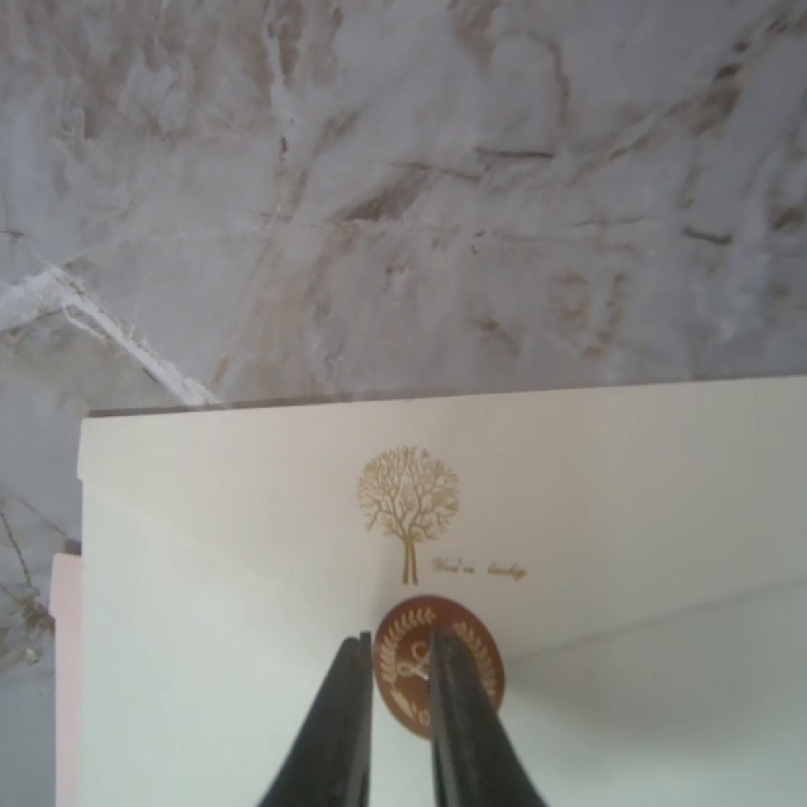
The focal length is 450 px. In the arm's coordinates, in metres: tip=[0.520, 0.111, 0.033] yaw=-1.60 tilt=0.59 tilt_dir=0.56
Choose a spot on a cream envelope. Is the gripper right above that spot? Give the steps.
Cream envelope: at (672, 559)
Spot straight below the gripper: (415, 641)
Gap right in the picture ≈ 0.051 m
Gap up in the picture ≈ 0.023 m
Picture right, in the arm's axes = (cos(yaw), sin(yaw)) = (cos(-1.60), sin(-1.60)) = (-0.029, -1.000)
Picture up, in the arm's axes = (-sin(yaw), cos(yaw)) = (1.000, -0.029)
Move = gap right × picture right + gap up × picture up = 0.051 × (-0.029, -1.000) + 0.023 × (1.000, -0.029) = (0.022, -0.052) m
Target = tip + move = (0.520, 0.111) + (0.022, -0.052) = (0.542, 0.059) m
Length of the move = √(0.022² + (-0.052)²) = 0.056 m
Lined up (within 0.02 m)? 0.056 ≥ 0.02, so no
